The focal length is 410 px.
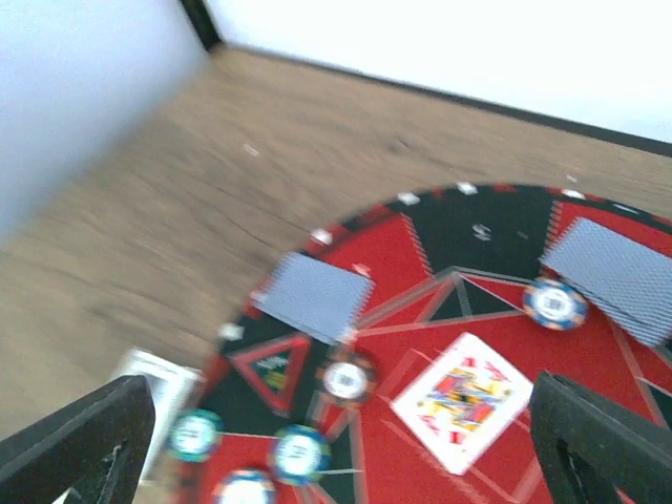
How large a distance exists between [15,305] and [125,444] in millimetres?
476

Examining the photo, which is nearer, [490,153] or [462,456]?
[462,456]

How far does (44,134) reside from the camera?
562 mm

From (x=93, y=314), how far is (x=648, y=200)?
1.766ft

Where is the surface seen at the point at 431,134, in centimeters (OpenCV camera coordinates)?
(10.8, -13.0, 45.3)

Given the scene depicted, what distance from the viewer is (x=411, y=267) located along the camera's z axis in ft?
1.21

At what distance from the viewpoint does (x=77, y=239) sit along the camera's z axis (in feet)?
1.58

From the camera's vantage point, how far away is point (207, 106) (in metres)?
0.57

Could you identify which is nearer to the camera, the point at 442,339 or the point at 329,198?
the point at 442,339

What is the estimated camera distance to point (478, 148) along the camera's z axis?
0.43 meters

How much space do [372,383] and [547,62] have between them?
13.89 inches

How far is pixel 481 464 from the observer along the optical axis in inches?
10.83

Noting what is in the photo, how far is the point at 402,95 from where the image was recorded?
49.9 cm

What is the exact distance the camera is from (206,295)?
40.1 centimetres

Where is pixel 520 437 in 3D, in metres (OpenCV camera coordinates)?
(0.128, 0.127, 0.279)

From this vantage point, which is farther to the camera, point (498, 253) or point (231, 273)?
point (231, 273)

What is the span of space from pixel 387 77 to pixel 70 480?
0.56 meters

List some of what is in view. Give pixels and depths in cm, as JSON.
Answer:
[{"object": "face-up card", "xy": [462, 396], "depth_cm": 29.9}]
